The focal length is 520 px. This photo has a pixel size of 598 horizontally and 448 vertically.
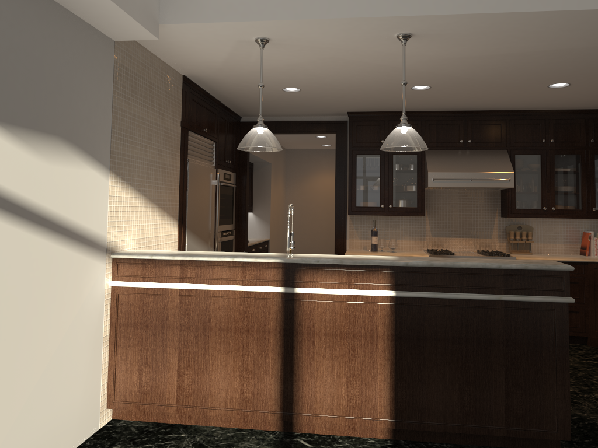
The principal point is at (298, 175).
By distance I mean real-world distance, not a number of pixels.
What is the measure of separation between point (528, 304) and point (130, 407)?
2549 mm

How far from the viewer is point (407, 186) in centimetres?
613

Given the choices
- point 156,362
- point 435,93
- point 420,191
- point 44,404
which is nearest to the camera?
point 44,404

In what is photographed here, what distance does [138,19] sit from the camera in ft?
10.1

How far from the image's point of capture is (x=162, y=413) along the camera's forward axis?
3.35m

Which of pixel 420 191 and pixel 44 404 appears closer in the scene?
pixel 44 404

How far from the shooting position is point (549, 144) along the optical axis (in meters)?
5.95

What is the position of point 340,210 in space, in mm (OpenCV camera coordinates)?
(519, 441, 6499)

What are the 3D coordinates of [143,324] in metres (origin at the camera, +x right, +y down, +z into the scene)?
(-1.00, 0.96, 3.33)

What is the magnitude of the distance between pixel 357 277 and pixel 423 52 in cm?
181

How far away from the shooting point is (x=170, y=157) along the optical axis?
4.38 m

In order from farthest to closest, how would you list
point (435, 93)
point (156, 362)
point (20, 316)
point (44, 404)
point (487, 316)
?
point (435, 93)
point (156, 362)
point (487, 316)
point (44, 404)
point (20, 316)

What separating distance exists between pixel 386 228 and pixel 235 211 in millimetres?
1907

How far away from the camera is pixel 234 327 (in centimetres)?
326

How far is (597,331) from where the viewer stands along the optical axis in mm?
5453

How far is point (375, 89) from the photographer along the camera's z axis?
5.09 meters

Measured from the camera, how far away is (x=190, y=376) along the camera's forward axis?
3.27 m

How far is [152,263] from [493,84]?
3.45 m

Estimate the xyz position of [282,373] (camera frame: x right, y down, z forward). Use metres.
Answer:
(-0.10, 1.23, 3.20)

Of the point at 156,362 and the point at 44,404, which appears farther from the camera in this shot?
the point at 156,362

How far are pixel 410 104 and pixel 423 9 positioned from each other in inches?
105

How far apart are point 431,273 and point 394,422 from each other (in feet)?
3.00
